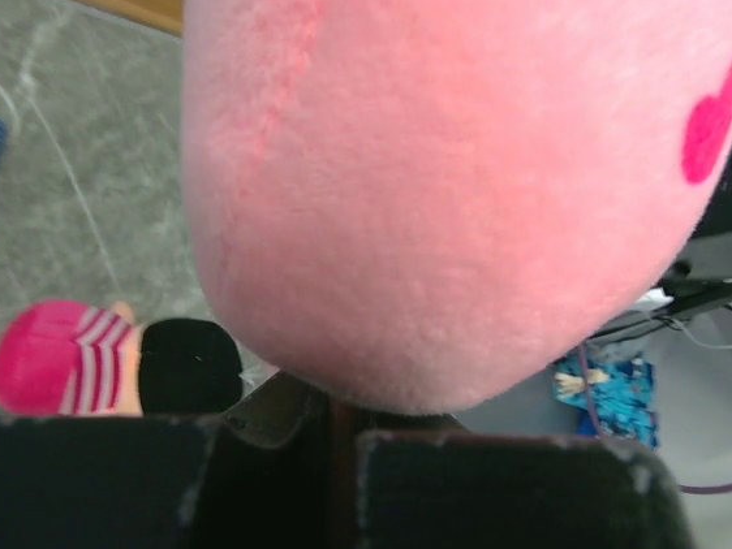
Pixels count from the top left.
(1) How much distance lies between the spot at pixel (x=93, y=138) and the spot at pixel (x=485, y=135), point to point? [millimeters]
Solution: 545 millimeters
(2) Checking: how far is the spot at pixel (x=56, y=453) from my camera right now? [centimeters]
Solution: 3.3 centimeters
